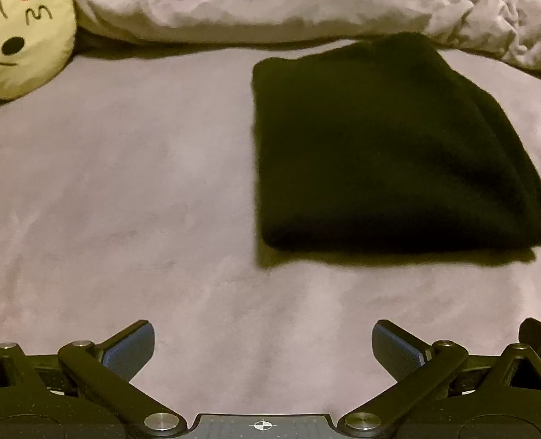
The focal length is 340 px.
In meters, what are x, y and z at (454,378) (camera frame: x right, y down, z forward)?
(0.052, 0.044, 0.078)

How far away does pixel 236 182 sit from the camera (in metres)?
0.332

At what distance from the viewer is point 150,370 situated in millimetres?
212

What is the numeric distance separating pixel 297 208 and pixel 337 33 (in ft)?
1.467

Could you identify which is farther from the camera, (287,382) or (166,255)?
(166,255)

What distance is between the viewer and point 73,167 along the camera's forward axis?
360mm

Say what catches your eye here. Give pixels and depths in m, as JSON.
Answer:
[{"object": "round cream face pillow", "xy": [17, 38], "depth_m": 0.445}, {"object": "black garment", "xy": [393, 154], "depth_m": 0.262}, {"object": "purple bed sheet", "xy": [101, 222], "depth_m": 0.302}]

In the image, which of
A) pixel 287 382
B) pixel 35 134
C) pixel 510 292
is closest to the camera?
pixel 287 382

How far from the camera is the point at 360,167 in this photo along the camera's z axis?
0.255m

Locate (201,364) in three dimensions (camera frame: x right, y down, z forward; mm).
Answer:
(-47, 98, 215)

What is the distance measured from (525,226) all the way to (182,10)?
0.571m

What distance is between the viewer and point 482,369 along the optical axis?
0.251 feet

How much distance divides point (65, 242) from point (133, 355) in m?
0.234

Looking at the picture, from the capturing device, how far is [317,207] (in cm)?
24.3

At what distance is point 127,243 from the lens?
0.286m

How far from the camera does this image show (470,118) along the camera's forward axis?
0.934ft

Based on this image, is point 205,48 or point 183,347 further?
point 205,48

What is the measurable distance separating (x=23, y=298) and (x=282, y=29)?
0.538 meters
